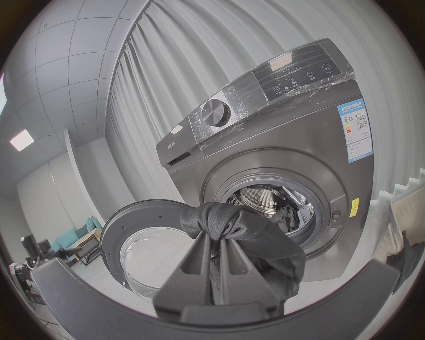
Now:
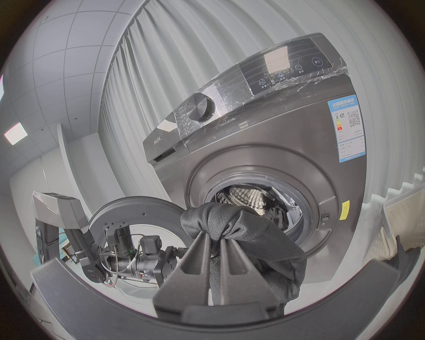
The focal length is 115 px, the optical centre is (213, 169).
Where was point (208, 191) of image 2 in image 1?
[223, 192]
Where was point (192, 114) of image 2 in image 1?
[208, 120]
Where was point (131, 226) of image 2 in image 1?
[147, 228]
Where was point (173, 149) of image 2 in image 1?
[188, 153]
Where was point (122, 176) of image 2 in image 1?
[131, 179]
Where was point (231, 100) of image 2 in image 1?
[247, 106]
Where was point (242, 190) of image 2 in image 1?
[252, 190]
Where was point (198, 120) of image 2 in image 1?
[215, 125]
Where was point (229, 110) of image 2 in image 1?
[245, 115]
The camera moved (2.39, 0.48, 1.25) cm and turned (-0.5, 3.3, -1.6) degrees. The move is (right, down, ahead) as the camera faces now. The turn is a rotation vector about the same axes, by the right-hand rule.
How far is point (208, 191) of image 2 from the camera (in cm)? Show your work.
Match in image 1: (223, 192)
Lens distortion: small
Corrected for the turn = (223, 192) rotated by (0.5, -3.3, 1.6) degrees = (216, 191)
Shift in x = 216 - 208 = 8 px, too small to triangulate
Estimated depth ~ 32.9 cm
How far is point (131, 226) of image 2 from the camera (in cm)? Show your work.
Match in image 1: (147, 228)
Lens distortion: too large to triangulate
Estimated depth ~ 28.8 cm
